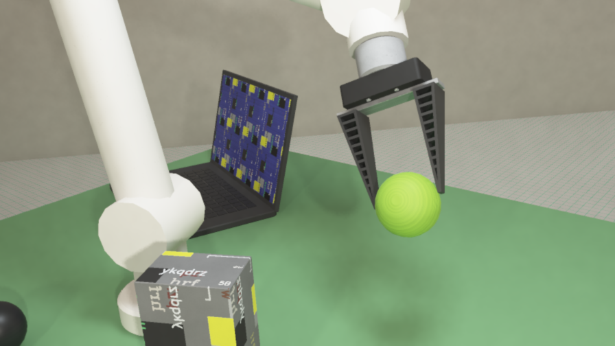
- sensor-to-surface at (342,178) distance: 1222 millimeters
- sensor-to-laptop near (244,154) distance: 1172 millimeters
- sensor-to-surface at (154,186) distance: 698 millimeters
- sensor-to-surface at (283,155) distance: 1031 millimeters
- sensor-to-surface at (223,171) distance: 1263 millimeters
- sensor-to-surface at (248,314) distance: 555 millimeters
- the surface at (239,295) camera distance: 529 millimeters
